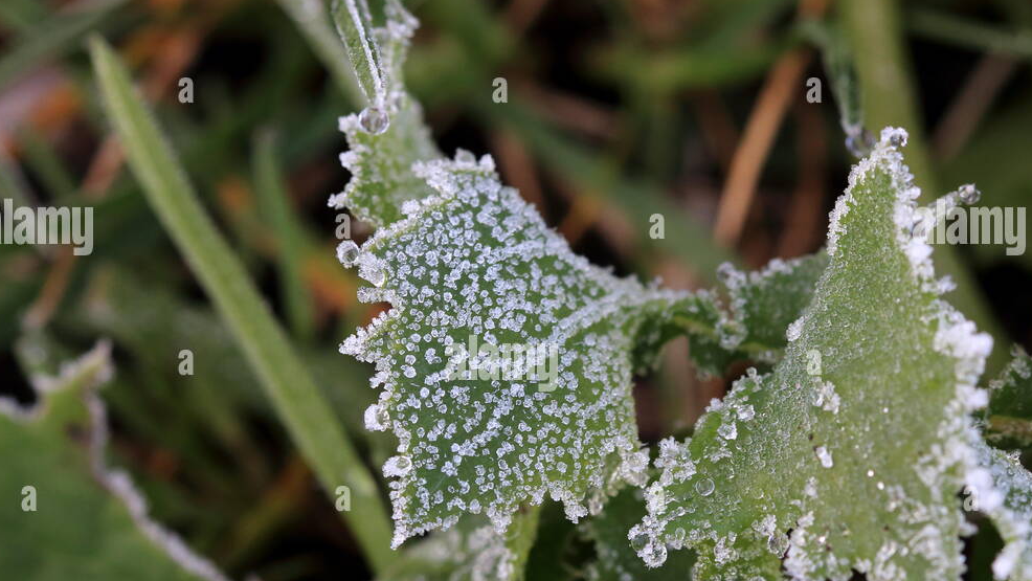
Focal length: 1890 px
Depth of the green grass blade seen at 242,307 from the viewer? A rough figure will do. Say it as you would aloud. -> Fifteen centimetres
